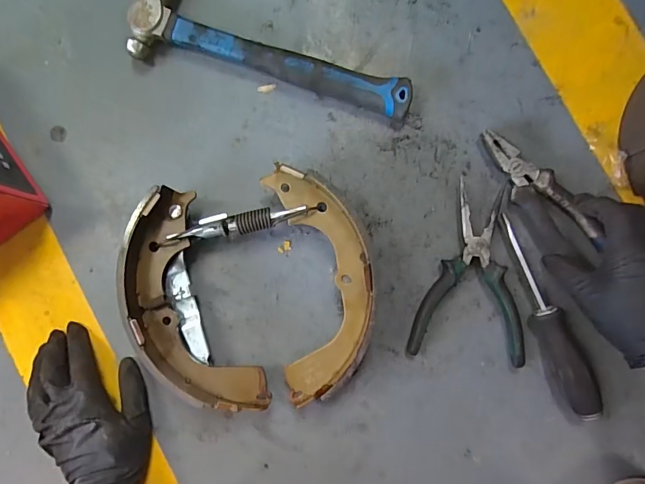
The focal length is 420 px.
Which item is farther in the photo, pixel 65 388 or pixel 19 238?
pixel 19 238

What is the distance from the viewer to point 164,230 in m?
0.430

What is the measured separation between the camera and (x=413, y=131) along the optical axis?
0.455m

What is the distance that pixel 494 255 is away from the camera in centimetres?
44.5

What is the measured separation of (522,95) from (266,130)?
0.278 m

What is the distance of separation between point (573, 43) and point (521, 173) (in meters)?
0.161

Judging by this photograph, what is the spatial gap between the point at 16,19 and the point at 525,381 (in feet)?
2.265

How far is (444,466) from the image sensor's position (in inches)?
16.83

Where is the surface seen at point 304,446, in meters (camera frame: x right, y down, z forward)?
(-0.020, 0.215, 0.436)

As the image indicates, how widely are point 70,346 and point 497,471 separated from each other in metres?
0.465

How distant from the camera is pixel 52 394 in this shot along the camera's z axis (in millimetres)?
405

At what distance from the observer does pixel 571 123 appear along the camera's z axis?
0.448 meters

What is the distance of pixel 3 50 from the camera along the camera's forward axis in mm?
475

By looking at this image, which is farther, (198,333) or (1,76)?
(1,76)

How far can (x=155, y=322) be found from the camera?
0.421 m

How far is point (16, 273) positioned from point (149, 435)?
233 millimetres

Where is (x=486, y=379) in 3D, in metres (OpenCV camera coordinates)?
(0.170, 0.143, 0.435)

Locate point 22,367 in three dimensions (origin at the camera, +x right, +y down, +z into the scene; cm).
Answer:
(-33.1, 13.8, 45.0)

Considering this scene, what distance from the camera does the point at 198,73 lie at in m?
0.467

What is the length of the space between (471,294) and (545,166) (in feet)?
0.504
